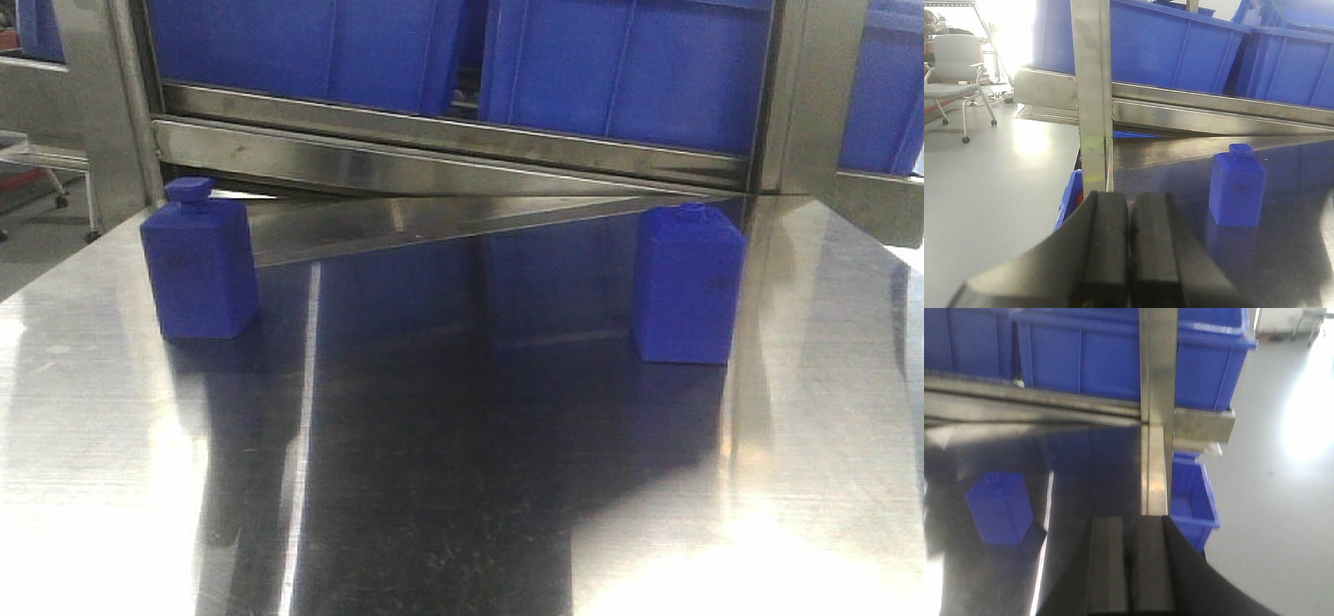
Answer this for the image: point column 1195, row 584 closer to the camera than the upright post at column 1154, row 404?
yes
Answer this for the image: point column 1094, row 475 closer to the camera than point column 1234, row 548?
yes
Answer this for the image: point column 1295, row 496 closer to the camera than point column 1099, row 387?
no
Answer this for the image: point column 1199, row 469 closer to the camera than point column 1171, row 578?
no
